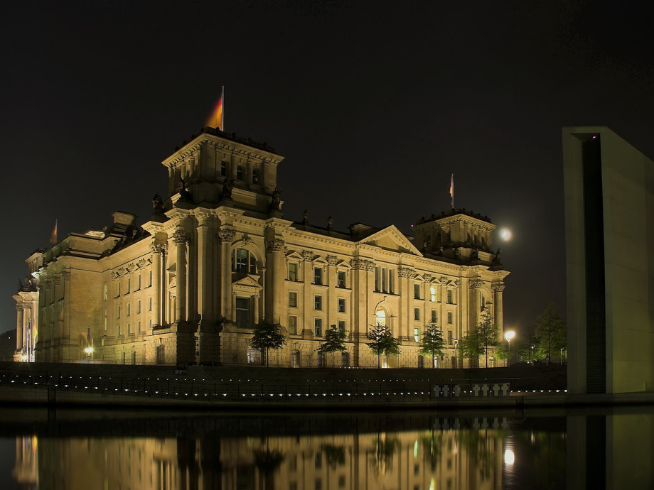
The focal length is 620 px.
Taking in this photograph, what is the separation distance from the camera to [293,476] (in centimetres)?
1625

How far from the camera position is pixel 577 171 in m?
51.5

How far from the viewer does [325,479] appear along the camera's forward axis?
15.9 meters

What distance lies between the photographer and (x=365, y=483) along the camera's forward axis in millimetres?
15397

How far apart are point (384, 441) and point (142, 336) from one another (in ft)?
181

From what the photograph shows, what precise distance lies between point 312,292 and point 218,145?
68.6 feet

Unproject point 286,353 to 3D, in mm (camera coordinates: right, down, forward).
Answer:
(-4417, 11886, 68132)

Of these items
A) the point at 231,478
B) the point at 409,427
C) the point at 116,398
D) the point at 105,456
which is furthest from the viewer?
the point at 116,398

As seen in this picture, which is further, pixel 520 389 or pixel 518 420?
pixel 520 389

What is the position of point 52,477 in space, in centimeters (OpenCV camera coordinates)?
(-701, 594, 1576)

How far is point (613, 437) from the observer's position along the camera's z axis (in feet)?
82.8

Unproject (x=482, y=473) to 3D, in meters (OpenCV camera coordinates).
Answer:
(4.13, 6.09, 16.62)

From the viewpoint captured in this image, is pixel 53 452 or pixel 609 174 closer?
pixel 53 452

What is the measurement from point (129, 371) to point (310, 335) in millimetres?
27066

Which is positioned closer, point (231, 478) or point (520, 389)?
point (231, 478)

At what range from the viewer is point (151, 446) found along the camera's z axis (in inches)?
861

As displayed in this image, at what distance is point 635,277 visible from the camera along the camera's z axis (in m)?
52.9

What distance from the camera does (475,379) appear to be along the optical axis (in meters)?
63.7

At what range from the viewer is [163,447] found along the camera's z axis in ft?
70.5

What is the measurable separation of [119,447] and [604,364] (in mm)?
40538

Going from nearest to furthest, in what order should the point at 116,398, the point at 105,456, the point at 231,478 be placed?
1. the point at 231,478
2. the point at 105,456
3. the point at 116,398

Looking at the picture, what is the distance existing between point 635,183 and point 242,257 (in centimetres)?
3903

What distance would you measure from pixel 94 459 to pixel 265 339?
44.2 m
